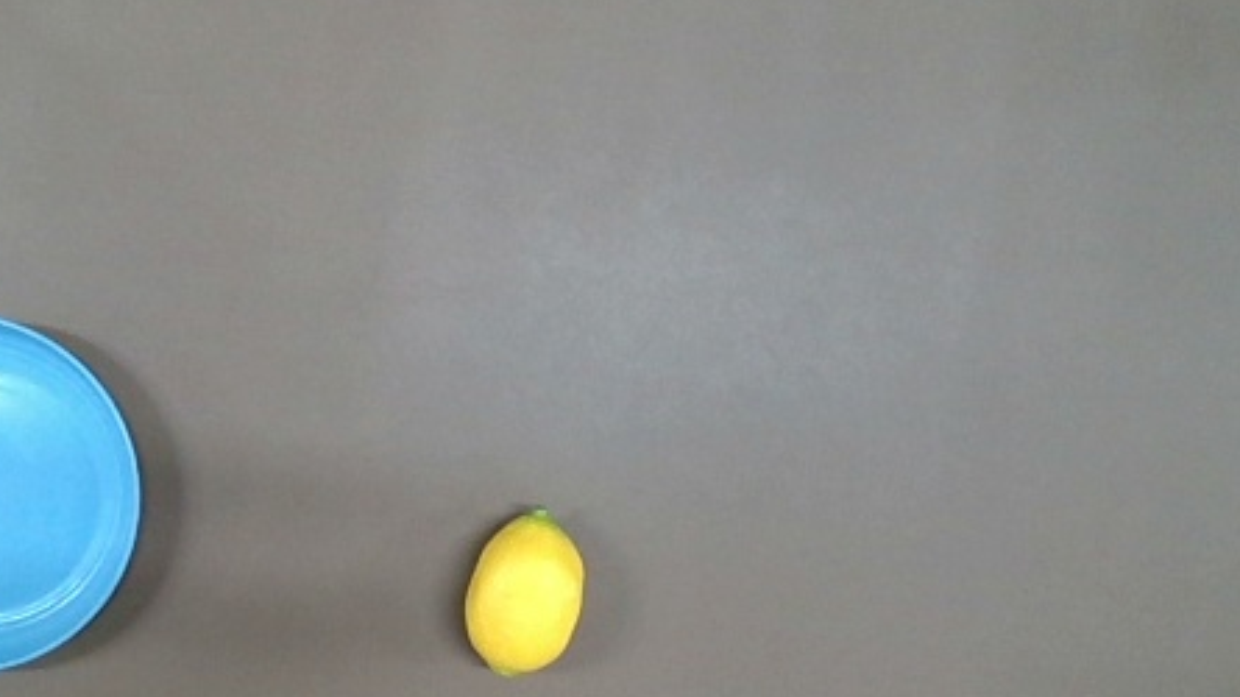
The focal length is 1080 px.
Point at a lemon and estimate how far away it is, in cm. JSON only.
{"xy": [528, 586], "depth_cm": 56.1}
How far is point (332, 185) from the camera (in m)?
0.608
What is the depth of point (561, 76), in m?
0.607
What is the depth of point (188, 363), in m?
0.613
